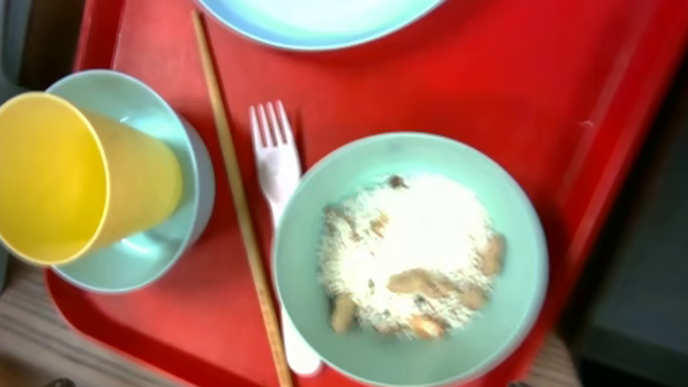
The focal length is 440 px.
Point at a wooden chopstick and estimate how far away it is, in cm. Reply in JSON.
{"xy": [255, 262], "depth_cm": 26.1}
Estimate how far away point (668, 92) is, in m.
0.190
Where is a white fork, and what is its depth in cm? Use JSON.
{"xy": [279, 167], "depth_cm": 24.8}
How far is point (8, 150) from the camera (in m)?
0.207
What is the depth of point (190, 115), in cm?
26.5
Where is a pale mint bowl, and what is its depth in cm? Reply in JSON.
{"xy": [402, 364], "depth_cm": 22.7}
